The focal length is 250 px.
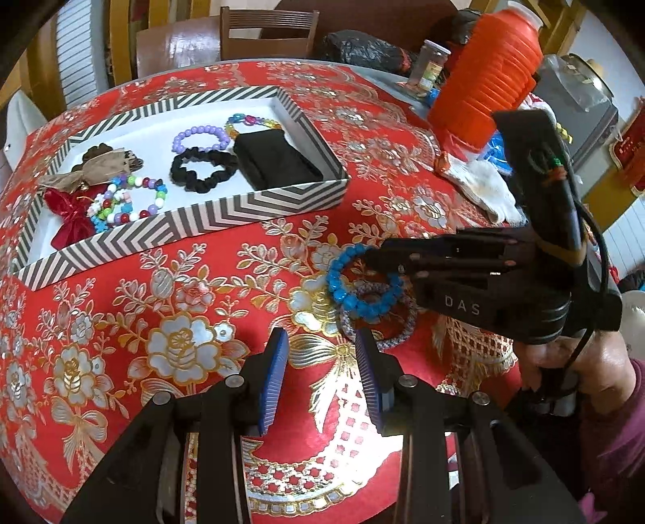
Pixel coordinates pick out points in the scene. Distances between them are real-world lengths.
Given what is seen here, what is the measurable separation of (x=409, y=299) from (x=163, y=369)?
19.1 centimetres

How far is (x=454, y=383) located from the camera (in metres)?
0.166

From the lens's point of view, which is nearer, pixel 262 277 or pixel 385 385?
pixel 385 385

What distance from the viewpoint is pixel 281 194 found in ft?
0.583

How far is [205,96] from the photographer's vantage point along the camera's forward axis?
0.244 metres

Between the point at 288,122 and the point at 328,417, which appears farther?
the point at 288,122

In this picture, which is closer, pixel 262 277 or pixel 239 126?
pixel 262 277

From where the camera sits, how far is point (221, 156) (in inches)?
8.47

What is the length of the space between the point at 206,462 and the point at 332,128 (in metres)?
0.361

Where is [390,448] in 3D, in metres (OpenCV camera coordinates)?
(0.047, 0.122, 0.134)

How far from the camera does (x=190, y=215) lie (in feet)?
0.504

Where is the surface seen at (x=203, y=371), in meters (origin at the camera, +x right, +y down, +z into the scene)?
(-0.076, 0.064, 0.136)

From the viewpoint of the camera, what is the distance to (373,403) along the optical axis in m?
0.072

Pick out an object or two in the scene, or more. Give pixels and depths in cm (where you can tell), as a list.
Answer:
- blue bead bracelet [355,282]
- striped box [250,205]: 17.4 cm
- grey woven bracelet [397,334]
- purple bracelet [200,134]
- black scrunchie [203,167]: 21.6 cm
- white glove [489,189]: 29.0 cm

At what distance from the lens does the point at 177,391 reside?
125 mm

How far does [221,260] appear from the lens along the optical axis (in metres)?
0.175

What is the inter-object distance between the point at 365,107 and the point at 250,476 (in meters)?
0.510

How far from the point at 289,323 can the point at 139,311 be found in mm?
112
